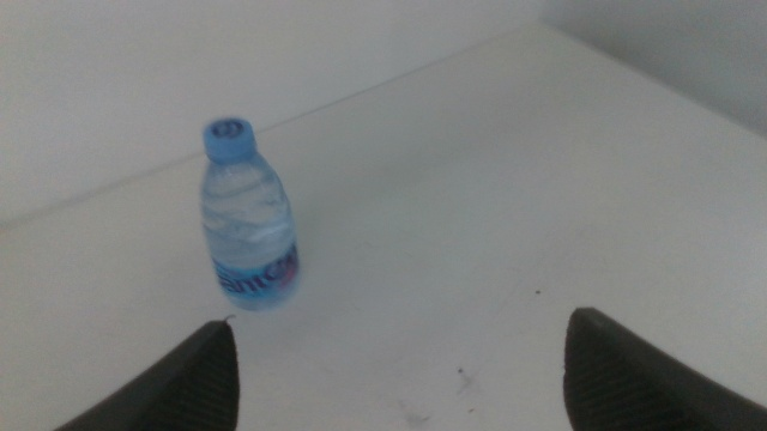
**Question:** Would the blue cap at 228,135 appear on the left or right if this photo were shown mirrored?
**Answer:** right

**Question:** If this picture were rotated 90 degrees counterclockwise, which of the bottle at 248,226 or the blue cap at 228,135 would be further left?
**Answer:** the blue cap

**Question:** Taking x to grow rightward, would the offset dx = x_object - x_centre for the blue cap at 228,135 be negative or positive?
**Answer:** negative

